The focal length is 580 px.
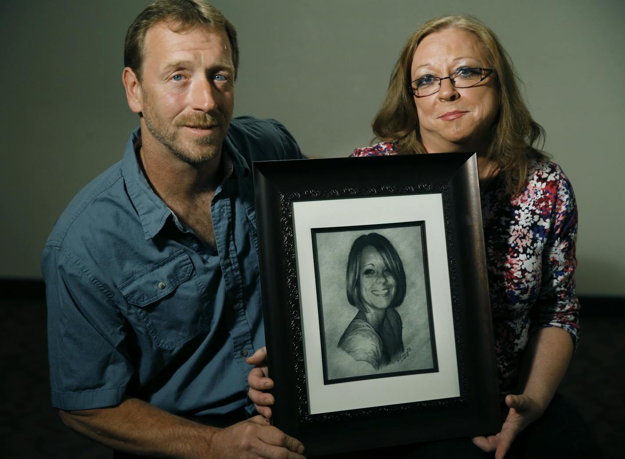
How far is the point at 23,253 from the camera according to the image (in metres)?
3.75

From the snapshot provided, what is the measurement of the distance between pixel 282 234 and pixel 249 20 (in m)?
2.30

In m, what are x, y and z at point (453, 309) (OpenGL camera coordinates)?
(0.28, -0.16, -1.14)

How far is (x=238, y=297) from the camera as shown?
4.63ft

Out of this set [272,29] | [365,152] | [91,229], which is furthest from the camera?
[272,29]

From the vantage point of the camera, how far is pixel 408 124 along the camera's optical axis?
4.94ft

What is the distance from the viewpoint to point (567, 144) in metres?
3.16

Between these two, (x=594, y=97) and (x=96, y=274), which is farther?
(x=594, y=97)

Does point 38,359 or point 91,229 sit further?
point 38,359

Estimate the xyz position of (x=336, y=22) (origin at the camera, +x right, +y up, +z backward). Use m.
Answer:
(0.13, 1.09, -3.06)

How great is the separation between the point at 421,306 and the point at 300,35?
7.54 feet

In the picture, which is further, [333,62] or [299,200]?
[333,62]

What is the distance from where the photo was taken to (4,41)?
11.1 feet

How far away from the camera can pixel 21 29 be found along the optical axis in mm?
3367

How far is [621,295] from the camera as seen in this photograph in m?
3.37

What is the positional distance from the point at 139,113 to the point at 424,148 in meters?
0.72

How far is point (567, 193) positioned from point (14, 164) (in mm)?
3298

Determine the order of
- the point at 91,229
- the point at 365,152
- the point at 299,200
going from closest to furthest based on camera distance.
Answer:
the point at 299,200 < the point at 91,229 < the point at 365,152

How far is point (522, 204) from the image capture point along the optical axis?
54.7 inches

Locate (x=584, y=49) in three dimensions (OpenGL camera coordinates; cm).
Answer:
(143, 95, -305)

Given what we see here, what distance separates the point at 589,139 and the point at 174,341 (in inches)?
105

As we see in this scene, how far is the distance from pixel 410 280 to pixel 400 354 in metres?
0.14

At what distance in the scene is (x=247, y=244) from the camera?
1443 mm
